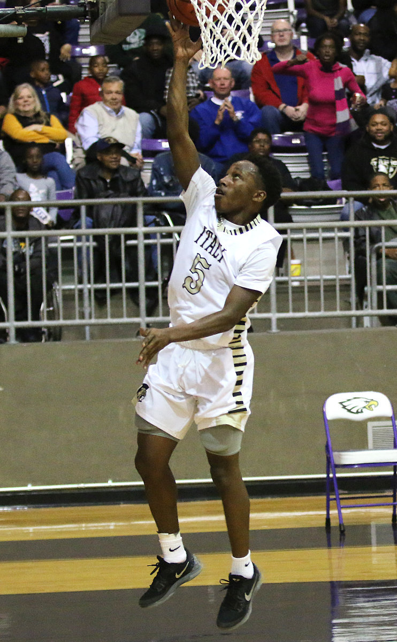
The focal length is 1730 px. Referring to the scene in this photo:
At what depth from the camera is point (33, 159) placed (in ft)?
54.8

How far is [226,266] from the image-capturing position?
26.5ft

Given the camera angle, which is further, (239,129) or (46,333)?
(239,129)

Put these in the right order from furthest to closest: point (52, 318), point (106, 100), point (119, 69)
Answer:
point (119, 69) → point (106, 100) → point (52, 318)

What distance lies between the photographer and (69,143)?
19.1 m

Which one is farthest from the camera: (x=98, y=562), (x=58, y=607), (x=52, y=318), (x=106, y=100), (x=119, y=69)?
(x=119, y=69)

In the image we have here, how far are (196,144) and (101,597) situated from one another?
29.6 feet

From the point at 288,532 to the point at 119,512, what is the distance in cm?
213

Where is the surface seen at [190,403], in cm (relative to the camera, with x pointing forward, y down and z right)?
(808, 39, -4)

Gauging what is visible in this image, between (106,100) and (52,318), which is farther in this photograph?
(106,100)

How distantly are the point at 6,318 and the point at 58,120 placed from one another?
476 cm

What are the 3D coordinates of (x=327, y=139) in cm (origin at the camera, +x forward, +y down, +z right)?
(1966, -205, 146)

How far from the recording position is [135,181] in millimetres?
16000

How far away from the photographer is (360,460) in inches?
510

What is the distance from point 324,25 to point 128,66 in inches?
161

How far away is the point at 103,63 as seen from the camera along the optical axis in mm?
19859

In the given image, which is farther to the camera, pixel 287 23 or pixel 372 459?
pixel 287 23

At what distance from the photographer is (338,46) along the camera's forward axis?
65.9ft

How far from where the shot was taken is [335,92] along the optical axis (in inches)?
768

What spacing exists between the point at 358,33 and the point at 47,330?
341 inches

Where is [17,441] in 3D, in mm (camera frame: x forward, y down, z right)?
(14648, 1020, -1530)

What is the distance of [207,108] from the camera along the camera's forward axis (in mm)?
18437

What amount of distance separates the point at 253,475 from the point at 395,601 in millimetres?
5658
